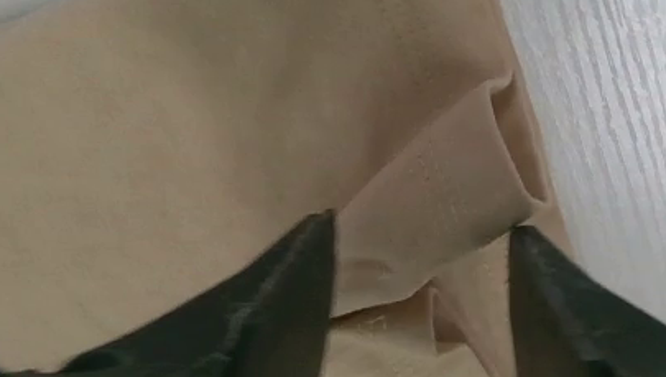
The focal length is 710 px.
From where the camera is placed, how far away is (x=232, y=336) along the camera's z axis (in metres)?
0.088

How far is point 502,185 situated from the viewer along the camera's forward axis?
6.14 inches

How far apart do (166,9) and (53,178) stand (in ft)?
0.181

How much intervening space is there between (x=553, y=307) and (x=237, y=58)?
106mm

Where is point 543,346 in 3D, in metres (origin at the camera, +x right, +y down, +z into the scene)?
(0.028, 0.021, 0.091)

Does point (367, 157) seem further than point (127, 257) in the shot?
No

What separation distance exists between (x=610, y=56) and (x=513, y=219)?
5.0 centimetres

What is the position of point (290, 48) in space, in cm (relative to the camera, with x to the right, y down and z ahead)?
(-1.0, -3.3, 17.1)

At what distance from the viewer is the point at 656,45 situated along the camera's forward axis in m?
0.166

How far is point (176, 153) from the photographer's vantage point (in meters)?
0.185

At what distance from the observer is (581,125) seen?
0.573 ft

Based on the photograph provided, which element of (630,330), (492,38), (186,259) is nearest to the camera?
(630,330)

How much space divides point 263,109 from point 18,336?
0.323 feet

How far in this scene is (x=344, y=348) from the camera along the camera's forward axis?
185 mm

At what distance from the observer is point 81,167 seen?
0.191 metres

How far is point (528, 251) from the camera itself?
121 millimetres

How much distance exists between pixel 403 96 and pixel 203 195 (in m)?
0.058

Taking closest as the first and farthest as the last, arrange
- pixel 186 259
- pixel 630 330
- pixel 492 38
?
1. pixel 630 330
2. pixel 492 38
3. pixel 186 259

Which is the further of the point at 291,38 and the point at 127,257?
the point at 127,257

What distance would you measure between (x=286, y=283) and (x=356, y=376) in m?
0.088

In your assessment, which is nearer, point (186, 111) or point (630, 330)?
point (630, 330)

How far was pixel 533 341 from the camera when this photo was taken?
0.099 meters

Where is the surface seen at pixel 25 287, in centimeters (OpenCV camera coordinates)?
(-8.2, 2.6, 20.6)
